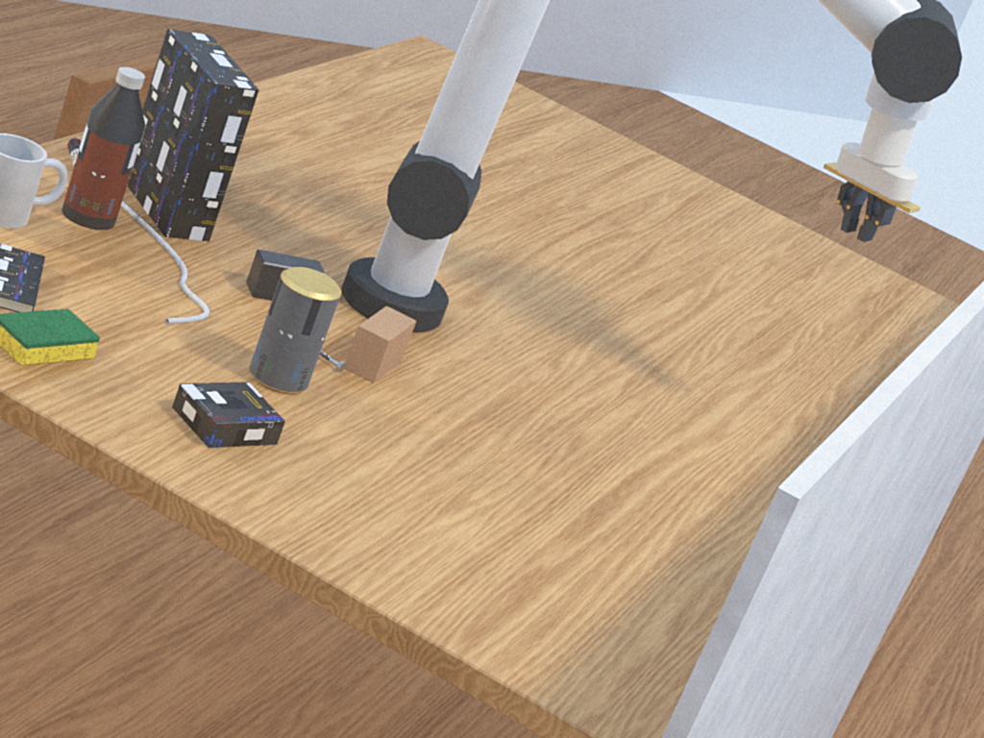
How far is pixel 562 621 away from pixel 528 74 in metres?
4.603

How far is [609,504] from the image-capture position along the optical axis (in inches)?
96.10

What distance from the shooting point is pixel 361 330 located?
2.486 metres

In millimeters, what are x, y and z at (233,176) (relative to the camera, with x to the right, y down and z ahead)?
(-327, -244, 2886)

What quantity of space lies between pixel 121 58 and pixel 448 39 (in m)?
1.193

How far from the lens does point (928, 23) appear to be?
2425 millimetres

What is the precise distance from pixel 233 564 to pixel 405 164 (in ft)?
4.274

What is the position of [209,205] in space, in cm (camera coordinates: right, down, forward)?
(-32.9, -19.1, 265.4)

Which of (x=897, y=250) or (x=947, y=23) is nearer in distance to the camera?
(x=947, y=23)

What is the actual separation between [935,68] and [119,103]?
0.899 metres

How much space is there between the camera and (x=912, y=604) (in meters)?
4.457

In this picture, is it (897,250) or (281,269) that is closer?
(281,269)

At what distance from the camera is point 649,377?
9.131 feet

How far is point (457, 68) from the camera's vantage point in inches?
100.42

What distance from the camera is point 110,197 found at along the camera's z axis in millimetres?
2587

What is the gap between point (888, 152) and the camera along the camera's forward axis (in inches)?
99.00

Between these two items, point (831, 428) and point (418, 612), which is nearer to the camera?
point (418, 612)

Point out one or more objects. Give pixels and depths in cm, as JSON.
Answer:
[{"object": "can", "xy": [294, 330], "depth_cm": 236.7}, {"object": "box", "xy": [228, 414], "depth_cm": 225.6}]
